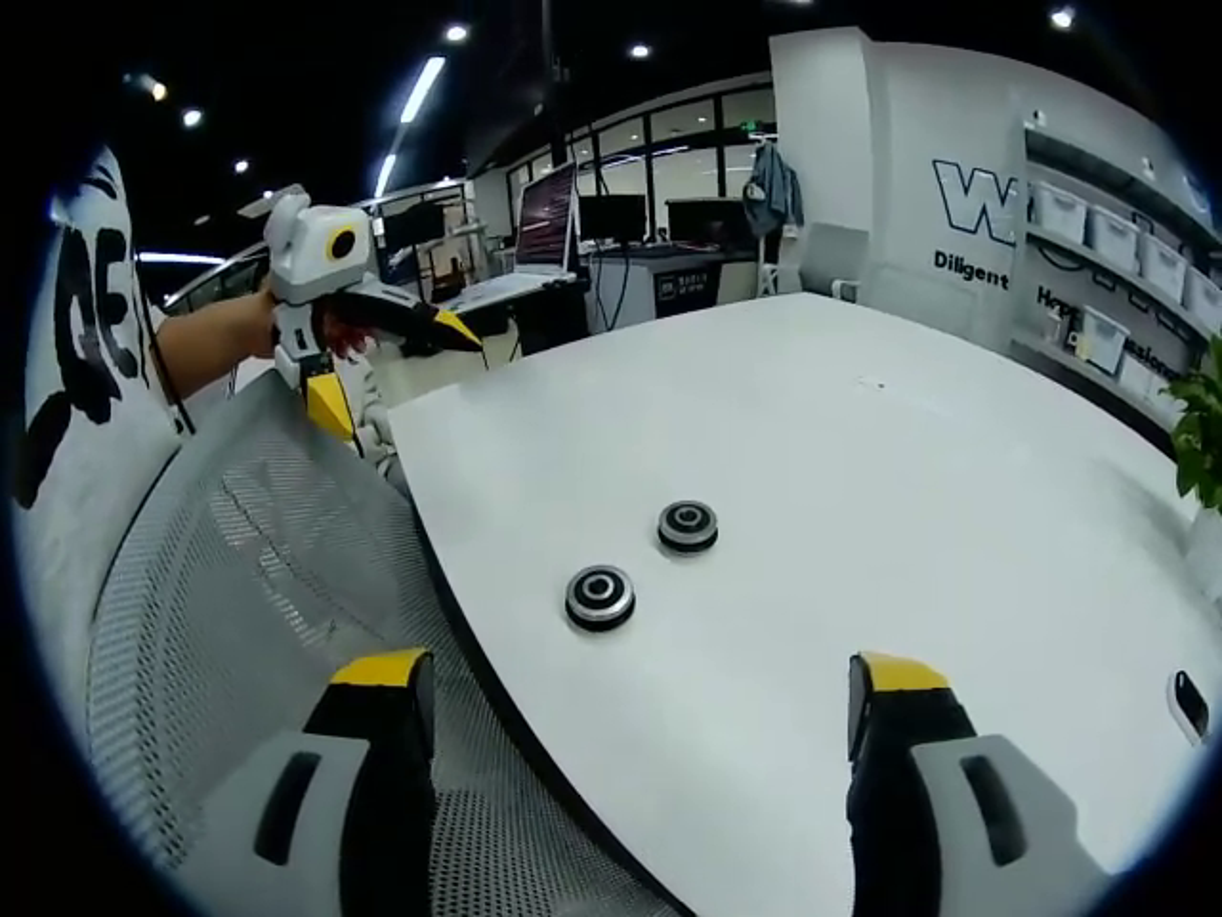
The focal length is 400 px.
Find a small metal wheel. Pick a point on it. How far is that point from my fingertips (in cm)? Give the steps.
Where the fingertips would meet: at (641, 654), depth ~ 12.5 cm
Small metal wheel: at (600, 600), depth ~ 23.3 cm
Ahead = object depth - fingertip depth = 23.3 - 12.5 = 10.8 cm
Right of the fingertips ~ -2.1 cm
Down from the fingertips ~ 1.7 cm
Total distance = sqrt(ahead**2 + right**2 + down**2) = sqrt(10.8**2 + (-2.1)**2 + 1.7**2) = 11.1 cm
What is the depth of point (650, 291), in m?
2.076
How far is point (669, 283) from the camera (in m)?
2.123
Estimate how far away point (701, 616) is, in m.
0.238
